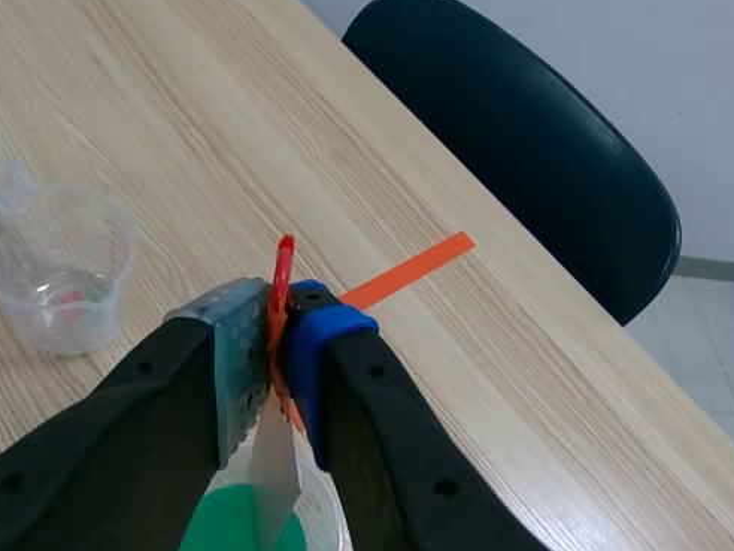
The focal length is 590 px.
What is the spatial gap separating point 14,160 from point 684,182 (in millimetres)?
1329

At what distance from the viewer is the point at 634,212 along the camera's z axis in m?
0.55

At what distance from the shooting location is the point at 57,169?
469mm

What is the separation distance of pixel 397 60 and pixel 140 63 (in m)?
0.27

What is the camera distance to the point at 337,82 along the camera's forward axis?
24.56 inches

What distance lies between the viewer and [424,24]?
635 mm

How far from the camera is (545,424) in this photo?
46.4cm

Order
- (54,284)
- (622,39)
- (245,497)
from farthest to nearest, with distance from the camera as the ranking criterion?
1. (622,39)
2. (54,284)
3. (245,497)

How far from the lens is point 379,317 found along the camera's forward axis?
47.6 centimetres

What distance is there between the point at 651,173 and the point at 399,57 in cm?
28.6

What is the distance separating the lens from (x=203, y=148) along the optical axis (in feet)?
1.72

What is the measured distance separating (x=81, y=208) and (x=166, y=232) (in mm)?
100

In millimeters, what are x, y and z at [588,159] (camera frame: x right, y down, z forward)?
(212, -111, 573)

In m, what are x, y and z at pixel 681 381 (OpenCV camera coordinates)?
(0.771, 0.261, 1.465)

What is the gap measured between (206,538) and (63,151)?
339mm

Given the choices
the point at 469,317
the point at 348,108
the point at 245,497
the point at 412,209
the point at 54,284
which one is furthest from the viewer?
the point at 348,108

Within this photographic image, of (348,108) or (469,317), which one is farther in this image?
(348,108)

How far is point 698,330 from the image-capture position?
1.57m

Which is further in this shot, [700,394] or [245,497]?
[700,394]

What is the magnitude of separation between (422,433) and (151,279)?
40.3 centimetres

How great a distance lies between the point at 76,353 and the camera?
0.39m

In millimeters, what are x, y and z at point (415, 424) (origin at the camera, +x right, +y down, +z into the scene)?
(6, 19, 76)
